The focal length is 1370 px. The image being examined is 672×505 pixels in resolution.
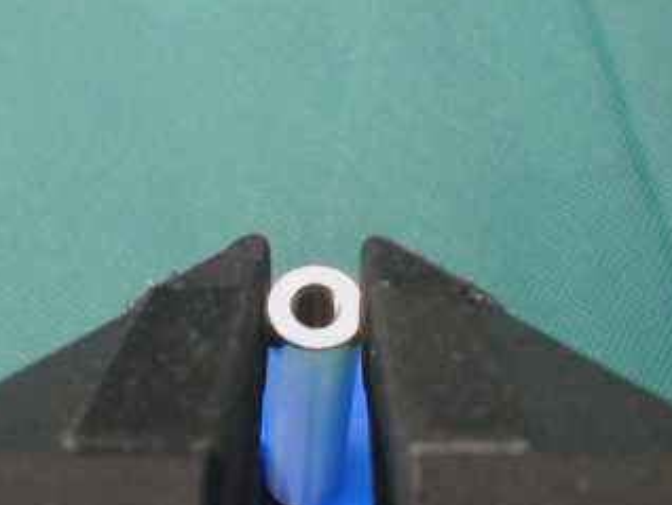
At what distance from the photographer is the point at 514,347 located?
0.117 meters

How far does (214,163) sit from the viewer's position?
0.281 meters

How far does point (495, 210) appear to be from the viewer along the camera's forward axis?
0.274 meters

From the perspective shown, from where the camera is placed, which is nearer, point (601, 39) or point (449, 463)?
point (449, 463)

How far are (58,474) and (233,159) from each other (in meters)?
0.193

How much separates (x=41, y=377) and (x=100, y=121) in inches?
7.17

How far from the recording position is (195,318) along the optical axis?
12.5 cm

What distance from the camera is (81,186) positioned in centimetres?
27.9

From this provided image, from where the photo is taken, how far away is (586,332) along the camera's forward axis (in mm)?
262

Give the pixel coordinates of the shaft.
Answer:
(315, 394)

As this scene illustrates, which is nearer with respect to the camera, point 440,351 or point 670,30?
point 440,351

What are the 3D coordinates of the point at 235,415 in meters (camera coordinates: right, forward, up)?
(-0.009, 0.121, -0.014)

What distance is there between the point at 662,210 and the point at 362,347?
0.137 metres

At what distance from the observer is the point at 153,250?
272mm

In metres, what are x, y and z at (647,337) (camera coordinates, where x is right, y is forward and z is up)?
(0.059, 0.261, -0.016)

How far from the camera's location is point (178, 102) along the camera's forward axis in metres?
0.288
